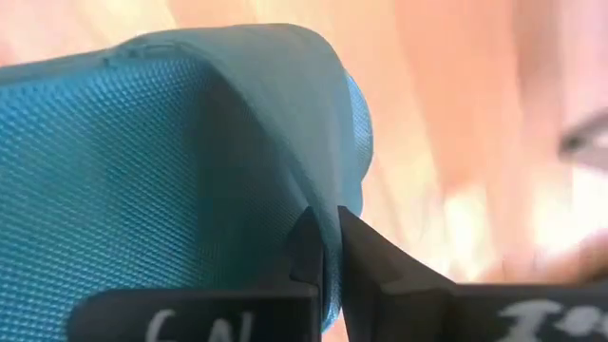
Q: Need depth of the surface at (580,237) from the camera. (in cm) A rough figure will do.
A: Maybe 33cm.
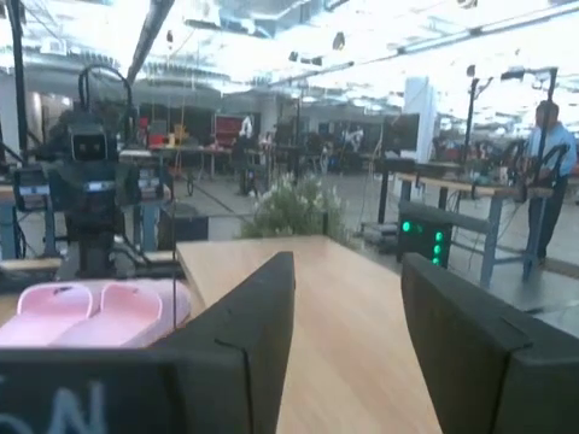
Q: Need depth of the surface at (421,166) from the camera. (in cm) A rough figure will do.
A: Maybe 336cm.
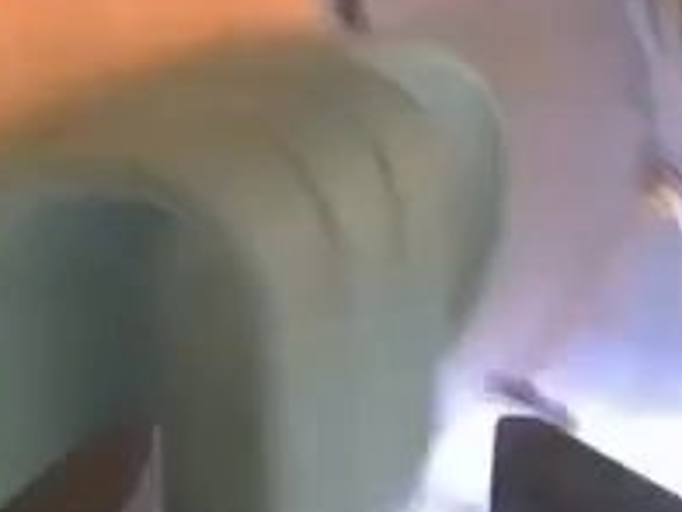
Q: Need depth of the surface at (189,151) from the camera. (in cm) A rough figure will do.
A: Maybe 17cm.
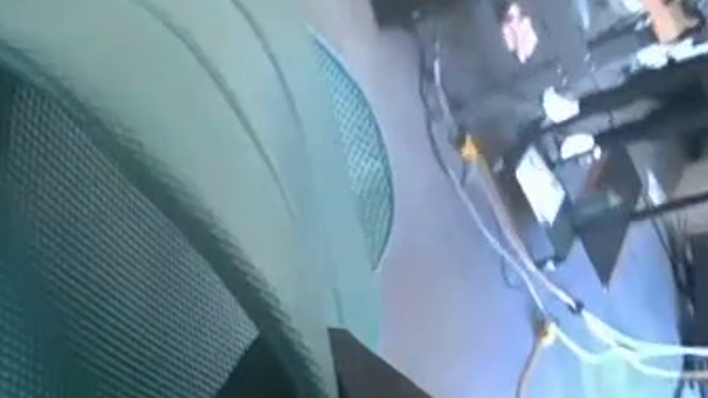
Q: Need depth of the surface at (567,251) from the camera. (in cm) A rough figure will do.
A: Maybe 364cm.
